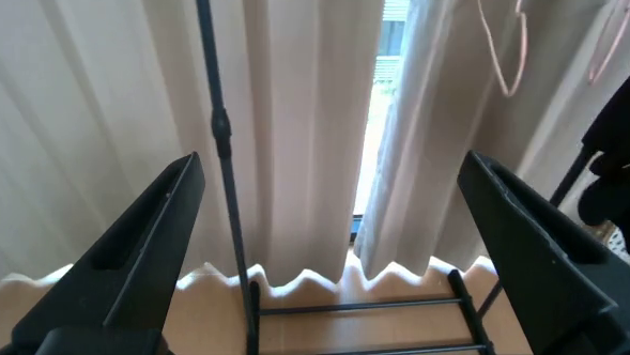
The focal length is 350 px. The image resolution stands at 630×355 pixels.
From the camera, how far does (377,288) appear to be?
4.283ft

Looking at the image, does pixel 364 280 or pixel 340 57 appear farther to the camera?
pixel 364 280

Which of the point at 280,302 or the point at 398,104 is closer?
the point at 398,104

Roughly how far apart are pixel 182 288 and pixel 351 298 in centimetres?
63.2

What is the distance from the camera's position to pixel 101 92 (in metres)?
0.766

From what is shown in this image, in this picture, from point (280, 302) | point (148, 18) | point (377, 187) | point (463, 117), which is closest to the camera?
point (148, 18)

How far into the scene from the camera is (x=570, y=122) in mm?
957

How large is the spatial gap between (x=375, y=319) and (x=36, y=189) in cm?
113.4

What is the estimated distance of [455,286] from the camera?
130.8 cm

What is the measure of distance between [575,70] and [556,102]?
0.081 metres

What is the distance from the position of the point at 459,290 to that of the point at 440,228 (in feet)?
1.044

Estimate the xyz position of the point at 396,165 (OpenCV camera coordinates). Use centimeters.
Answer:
(21.2, -3.3, 92.1)

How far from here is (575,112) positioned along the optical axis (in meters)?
0.939

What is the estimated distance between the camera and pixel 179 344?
1146mm

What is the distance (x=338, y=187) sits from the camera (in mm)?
1013

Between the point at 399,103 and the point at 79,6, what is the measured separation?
2.255ft

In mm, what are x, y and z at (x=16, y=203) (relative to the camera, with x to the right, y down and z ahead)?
(-888, 78, 1018)

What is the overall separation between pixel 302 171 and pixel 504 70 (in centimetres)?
55.1

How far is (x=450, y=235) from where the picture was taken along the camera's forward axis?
49.53 inches

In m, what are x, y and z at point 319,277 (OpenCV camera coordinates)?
(0.016, 0.379, 1.333)

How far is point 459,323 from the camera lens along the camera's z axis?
1.211m

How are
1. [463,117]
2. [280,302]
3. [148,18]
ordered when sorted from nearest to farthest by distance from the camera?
1. [148,18]
2. [463,117]
3. [280,302]

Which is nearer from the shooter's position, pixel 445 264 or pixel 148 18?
pixel 148 18
